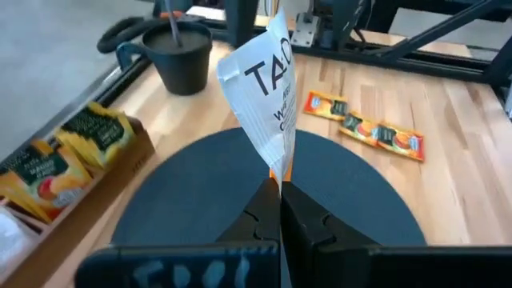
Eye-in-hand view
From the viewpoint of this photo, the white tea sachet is 0.094 metres away.
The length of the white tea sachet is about 0.054 metres.
